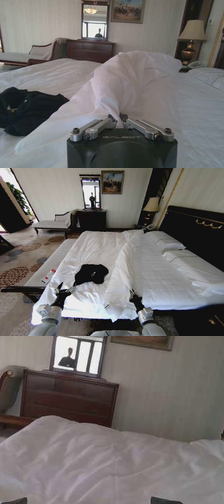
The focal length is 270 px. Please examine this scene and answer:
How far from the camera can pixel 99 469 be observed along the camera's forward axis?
970 mm

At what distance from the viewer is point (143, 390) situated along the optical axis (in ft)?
12.275

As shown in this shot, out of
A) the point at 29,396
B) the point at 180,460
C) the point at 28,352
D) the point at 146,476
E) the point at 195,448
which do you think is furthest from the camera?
the point at 28,352

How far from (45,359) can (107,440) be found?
2.518m

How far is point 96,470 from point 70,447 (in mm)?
286

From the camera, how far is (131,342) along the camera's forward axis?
362.3 cm

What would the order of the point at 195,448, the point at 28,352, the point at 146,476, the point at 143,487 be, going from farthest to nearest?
the point at 28,352 → the point at 195,448 → the point at 146,476 → the point at 143,487

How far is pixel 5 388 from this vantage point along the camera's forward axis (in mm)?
3026

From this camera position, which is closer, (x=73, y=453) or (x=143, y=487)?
(x=143, y=487)

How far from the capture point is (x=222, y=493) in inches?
39.68

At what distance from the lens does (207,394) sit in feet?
12.433

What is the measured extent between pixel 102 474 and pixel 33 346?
3.043m

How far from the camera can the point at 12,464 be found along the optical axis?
2.729 feet

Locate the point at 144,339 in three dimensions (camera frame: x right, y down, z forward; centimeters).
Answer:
(39.8, -101.6, 362.8)

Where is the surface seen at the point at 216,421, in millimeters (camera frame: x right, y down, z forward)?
(1376, 32, 3854)

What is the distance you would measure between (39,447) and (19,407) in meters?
2.604

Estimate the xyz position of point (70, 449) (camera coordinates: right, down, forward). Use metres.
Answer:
(-0.180, 0.131, 1.168)

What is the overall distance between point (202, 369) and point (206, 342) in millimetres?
329

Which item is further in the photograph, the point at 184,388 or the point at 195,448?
the point at 184,388

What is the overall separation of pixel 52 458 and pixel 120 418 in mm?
2801

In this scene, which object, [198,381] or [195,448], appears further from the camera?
[198,381]

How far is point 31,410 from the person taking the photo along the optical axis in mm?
3238

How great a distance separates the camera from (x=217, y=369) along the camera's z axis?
3744 millimetres
